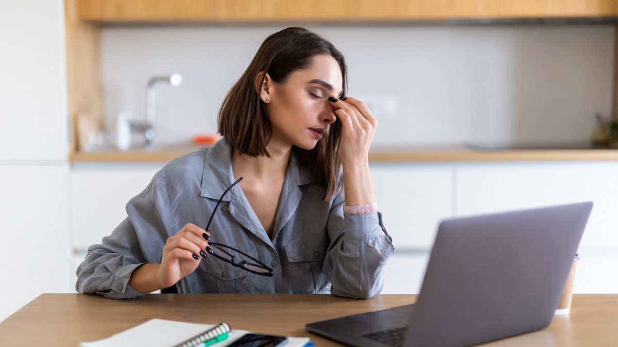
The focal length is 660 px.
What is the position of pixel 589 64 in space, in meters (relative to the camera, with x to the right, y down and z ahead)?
(1.43, -0.56, 3.35)

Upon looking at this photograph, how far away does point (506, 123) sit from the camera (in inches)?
134

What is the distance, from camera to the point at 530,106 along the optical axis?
11.1 ft

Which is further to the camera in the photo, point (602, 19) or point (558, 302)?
point (602, 19)

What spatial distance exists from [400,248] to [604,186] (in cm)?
90

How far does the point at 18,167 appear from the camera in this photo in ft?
9.43

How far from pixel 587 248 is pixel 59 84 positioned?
7.87 ft

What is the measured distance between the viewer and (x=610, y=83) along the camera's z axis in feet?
11.0

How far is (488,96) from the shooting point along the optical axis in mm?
3391

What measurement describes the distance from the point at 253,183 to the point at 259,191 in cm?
2

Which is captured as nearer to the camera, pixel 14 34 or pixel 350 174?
pixel 350 174

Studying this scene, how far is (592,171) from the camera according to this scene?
2.78 m

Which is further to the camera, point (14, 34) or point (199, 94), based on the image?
point (199, 94)

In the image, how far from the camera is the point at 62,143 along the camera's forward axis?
2.87 meters

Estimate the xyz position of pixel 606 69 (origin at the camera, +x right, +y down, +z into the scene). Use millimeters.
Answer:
(1513, -529, 3340)

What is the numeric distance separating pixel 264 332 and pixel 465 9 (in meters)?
2.32

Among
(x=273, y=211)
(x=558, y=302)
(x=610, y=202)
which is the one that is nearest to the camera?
(x=558, y=302)

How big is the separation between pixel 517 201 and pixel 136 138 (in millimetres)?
1905

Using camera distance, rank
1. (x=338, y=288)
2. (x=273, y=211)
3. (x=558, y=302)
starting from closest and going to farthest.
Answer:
(x=558, y=302), (x=338, y=288), (x=273, y=211)

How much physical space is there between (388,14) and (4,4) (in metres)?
1.68

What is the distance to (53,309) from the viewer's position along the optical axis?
3.88 feet

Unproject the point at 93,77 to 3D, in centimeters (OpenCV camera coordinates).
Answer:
(-107, -48, 326)

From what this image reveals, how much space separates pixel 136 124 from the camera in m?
3.29
